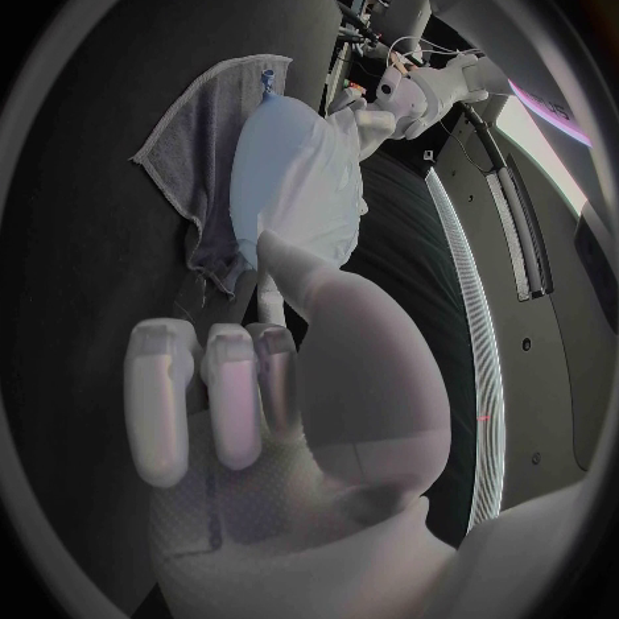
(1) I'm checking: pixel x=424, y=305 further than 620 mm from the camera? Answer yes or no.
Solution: yes
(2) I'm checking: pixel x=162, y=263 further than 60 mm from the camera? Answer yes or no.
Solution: yes
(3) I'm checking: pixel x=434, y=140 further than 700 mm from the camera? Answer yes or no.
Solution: yes
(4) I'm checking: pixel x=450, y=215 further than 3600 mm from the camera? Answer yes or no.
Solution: no
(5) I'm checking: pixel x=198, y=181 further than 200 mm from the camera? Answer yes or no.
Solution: no
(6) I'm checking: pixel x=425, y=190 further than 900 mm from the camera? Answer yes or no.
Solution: yes
